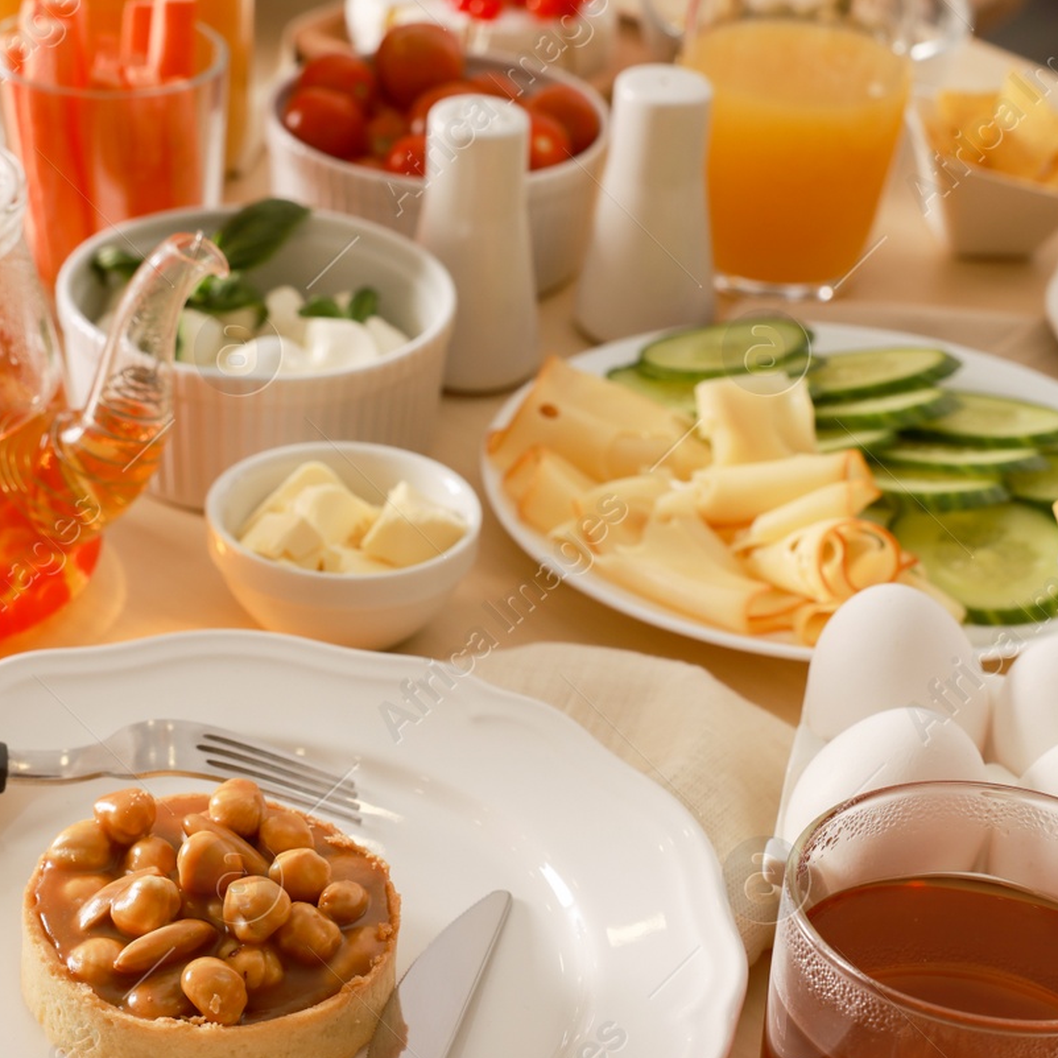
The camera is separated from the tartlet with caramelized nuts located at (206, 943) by 0.667 meters.
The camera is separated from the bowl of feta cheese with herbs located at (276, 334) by 0.918 meters.
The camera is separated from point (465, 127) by 0.954 meters.
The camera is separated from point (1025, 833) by 0.658 meters.
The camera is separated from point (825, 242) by 1.078 meters.
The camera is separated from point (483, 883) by 0.744 meters.
